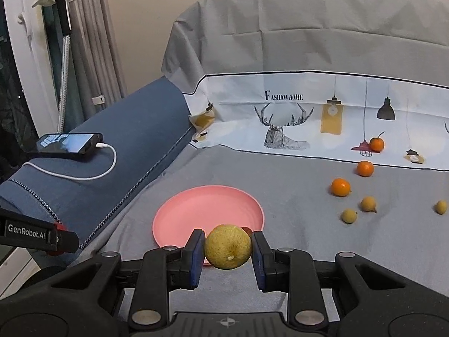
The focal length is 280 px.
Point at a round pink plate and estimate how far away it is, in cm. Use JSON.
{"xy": [208, 207], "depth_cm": 54.0}
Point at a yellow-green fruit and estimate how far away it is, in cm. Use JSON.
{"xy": [228, 245], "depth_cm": 12.9}
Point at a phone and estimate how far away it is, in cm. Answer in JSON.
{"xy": [61, 145], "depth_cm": 46.2}
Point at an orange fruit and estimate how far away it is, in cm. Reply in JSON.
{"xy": [339, 187], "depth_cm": 53.0}
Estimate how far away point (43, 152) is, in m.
0.445
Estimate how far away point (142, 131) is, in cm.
61.0
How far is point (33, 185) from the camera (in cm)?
38.0
